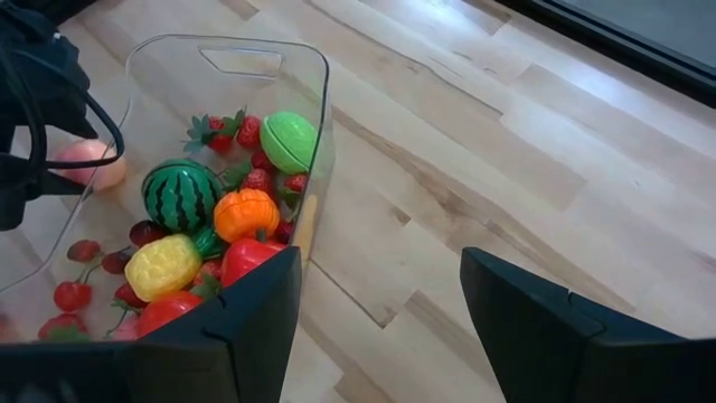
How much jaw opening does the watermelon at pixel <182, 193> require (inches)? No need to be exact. Around 2 inches.
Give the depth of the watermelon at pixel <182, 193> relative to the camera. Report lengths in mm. Around 291 millimeters.
